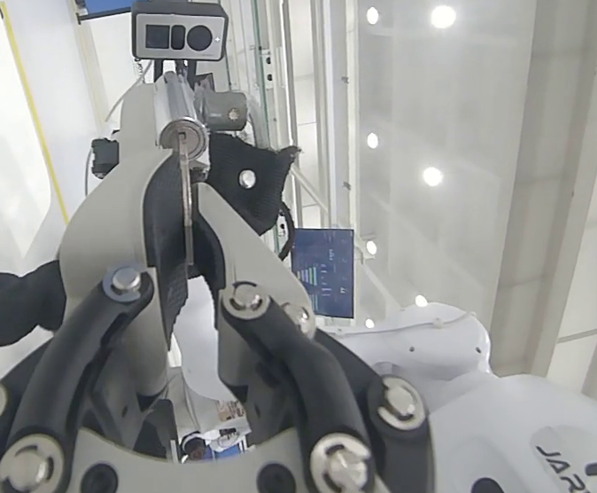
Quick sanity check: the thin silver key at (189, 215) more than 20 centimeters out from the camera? nope
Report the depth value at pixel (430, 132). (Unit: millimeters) 4885 millimeters
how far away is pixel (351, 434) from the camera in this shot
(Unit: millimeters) 73 millimeters
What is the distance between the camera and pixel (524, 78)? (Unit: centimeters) 406.7 centimeters
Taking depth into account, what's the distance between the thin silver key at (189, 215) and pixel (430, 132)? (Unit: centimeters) 512.9 centimeters
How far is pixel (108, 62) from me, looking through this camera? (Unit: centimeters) 376.1 centimeters
